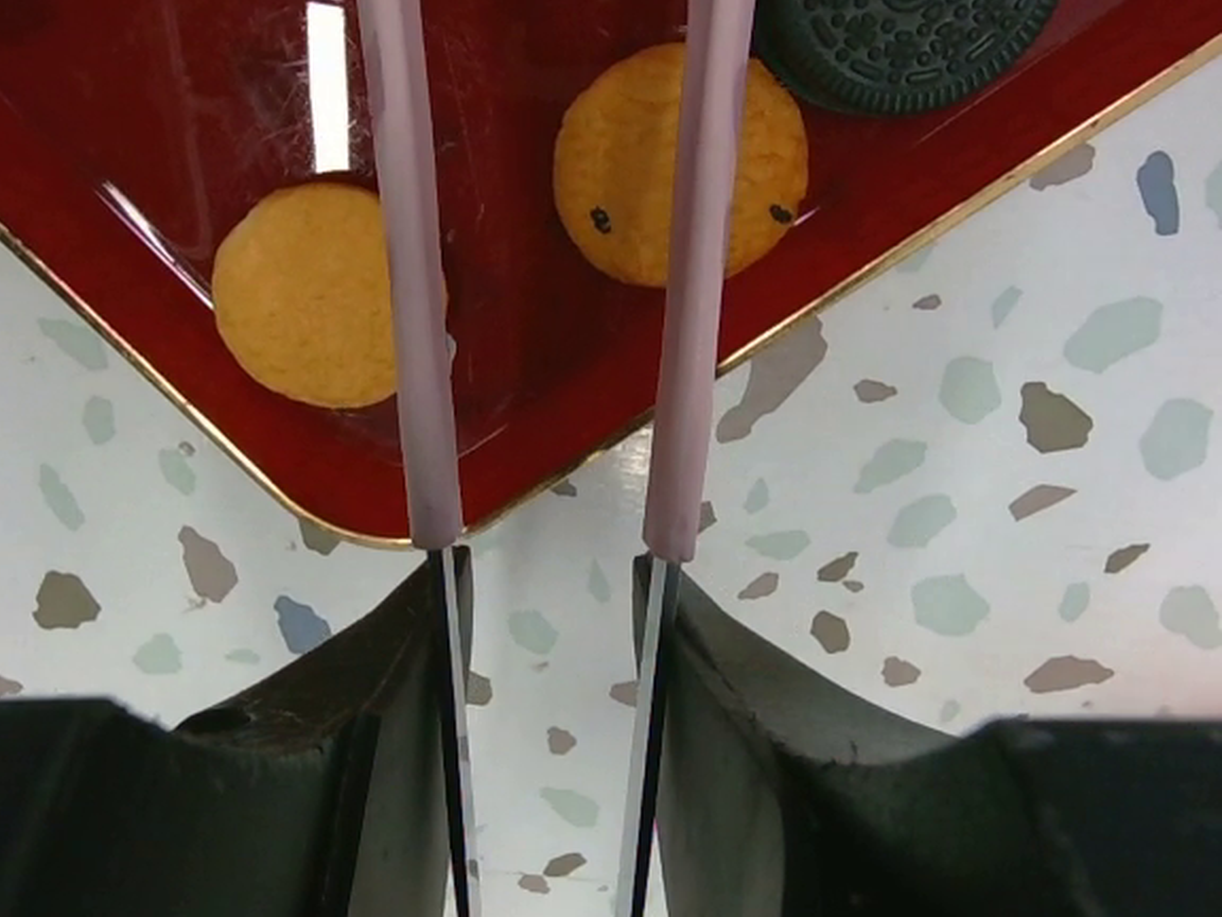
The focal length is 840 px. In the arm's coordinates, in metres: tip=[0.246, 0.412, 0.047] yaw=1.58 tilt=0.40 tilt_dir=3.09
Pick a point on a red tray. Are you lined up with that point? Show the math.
Red tray: at (102, 94)
Where the gripper would land: (549, 473)
Error right in the image ≈ -0.076 m
Error up in the image ≈ 0.076 m
Image right, in the arm's axes = (cos(yaw), sin(yaw)) = (cos(1.58), sin(1.58)) = (-0.009, 1.000)
Image up, in the arm's axes = (-sin(yaw), cos(yaw)) = (-1.000, -0.009)
Move = error right × image right + error up × image up = -0.076 × (-0.009, 1.000) + 0.076 × (-1.000, -0.009) = (-0.075, -0.077) m
New position = tip + move = (0.246, 0.412) + (-0.075, -0.077) = (0.171, 0.335) m
Distance to move = √((-0.075)² + (-0.077)²) = 0.107 m
Lined up (within 0.02 m)? 0.107 ≥ 0.02, so no
